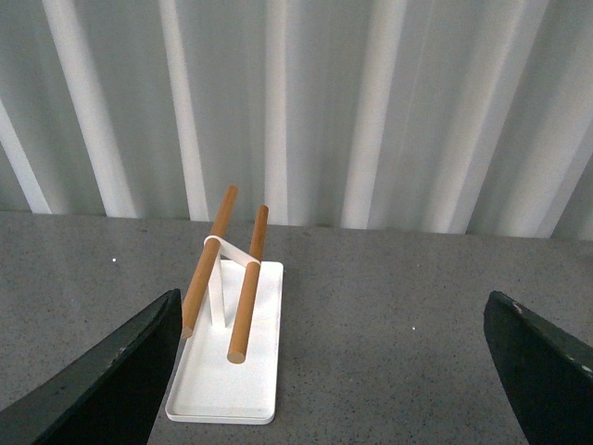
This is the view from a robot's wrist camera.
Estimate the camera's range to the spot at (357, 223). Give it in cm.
68.5 centimeters
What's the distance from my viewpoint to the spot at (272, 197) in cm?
65.6 centimeters
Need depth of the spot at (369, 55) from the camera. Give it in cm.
52.9 centimeters
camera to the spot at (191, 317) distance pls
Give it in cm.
28.9 centimeters
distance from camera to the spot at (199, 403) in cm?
37.7 centimeters
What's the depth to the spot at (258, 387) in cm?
39.6 centimeters
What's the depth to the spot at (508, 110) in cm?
57.8 centimeters
